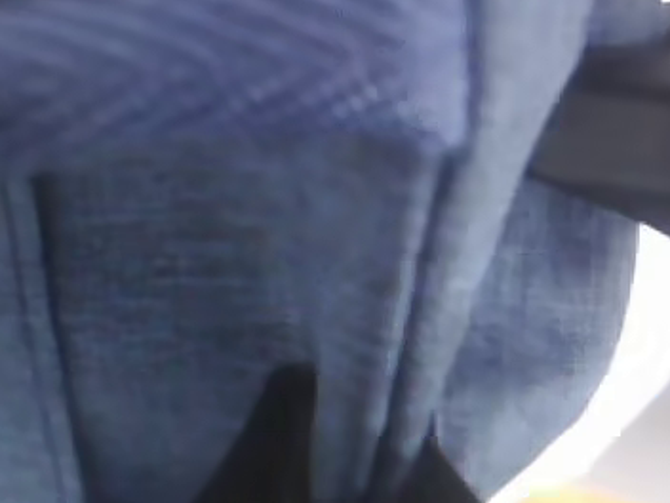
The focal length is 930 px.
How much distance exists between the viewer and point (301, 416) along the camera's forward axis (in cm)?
10.4

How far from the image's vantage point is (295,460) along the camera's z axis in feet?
0.31

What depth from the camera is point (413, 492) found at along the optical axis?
89 mm

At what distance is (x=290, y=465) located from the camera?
0.09 m

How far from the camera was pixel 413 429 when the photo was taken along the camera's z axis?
10.2 cm

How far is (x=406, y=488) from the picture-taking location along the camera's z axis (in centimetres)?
9.0

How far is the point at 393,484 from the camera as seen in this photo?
91 mm
